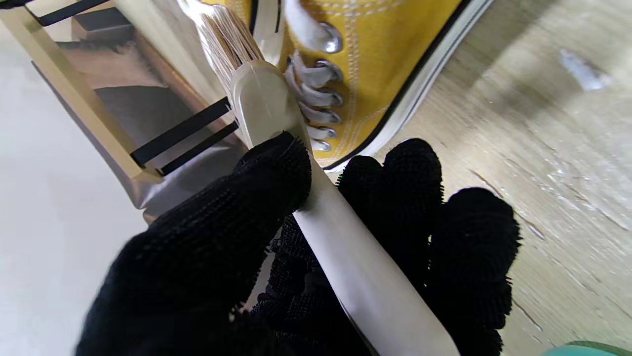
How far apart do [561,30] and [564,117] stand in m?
0.031

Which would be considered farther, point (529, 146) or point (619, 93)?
point (529, 146)

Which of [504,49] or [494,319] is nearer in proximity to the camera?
[494,319]

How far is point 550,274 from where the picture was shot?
146 millimetres

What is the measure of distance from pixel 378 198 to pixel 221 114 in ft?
0.813

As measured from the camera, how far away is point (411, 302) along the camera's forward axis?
7.3 centimetres

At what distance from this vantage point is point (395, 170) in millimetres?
87

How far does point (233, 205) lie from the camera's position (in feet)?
0.214

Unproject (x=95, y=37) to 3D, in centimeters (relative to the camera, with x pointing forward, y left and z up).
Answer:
(58.4, 46.7, 33.1)

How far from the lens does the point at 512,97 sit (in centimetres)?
10.8

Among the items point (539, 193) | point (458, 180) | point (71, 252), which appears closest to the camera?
point (539, 193)

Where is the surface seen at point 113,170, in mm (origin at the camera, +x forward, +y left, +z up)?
(456, 331, 31)

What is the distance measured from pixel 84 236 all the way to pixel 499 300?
0.530m

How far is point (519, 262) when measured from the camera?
0.158 metres

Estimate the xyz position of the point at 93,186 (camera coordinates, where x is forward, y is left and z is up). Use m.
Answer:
(0.447, 0.359, 0.005)

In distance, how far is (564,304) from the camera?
0.151 meters

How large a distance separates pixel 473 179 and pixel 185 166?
439mm

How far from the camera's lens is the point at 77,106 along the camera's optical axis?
24.9 cm

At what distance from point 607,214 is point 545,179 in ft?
0.080

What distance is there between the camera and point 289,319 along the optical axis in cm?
9.4

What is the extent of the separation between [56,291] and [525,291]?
55.5 cm

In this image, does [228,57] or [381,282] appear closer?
[381,282]

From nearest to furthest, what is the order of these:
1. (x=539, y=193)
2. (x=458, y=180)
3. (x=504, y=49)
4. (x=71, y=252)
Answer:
(x=504, y=49) → (x=539, y=193) → (x=458, y=180) → (x=71, y=252)
